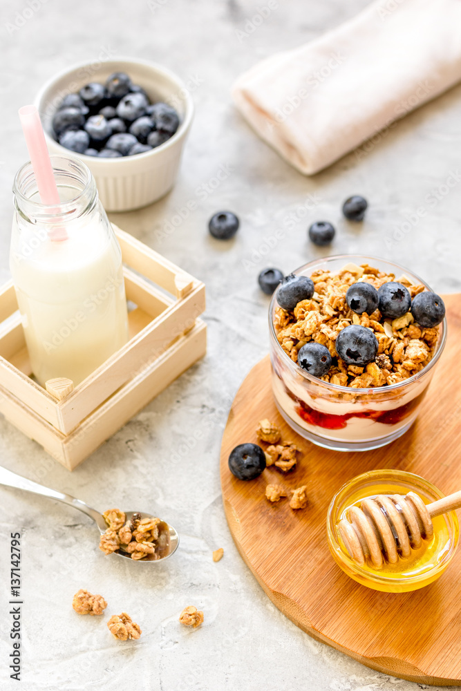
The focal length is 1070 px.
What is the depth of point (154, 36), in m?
0.748
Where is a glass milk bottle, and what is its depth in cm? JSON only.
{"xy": [66, 274], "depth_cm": 47.8}
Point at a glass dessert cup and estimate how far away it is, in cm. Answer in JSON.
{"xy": [347, 403], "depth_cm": 48.1}
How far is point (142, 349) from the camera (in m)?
0.519
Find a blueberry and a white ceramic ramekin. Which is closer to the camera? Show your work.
Blueberry: at (356, 345), depth ≈ 47.6 cm
White ceramic ramekin: at (128, 169), depth ≈ 60.6 cm
Compare the depths: 47.6 < 60.6
Closer: blueberry
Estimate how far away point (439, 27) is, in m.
0.700
